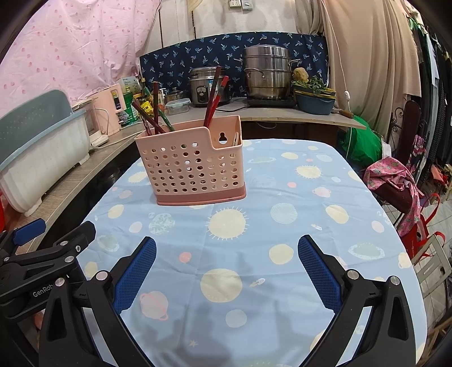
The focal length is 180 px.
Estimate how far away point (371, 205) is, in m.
0.27
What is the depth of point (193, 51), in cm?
96.2
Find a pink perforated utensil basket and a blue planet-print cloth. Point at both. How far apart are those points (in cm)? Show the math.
Pink perforated utensil basket: at (193, 165), depth ≈ 28.7 cm
Blue planet-print cloth: at (228, 294), depth ≈ 18.9 cm
Difference across the image ≈ 18.1 cm
Depth difference = 28.7 - 18.9 = 9.8 cm
Straight-line distance = √(difference across the image² + depth difference²) = √(18.1² + 9.8²) = 20.6 cm
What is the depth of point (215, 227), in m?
0.28
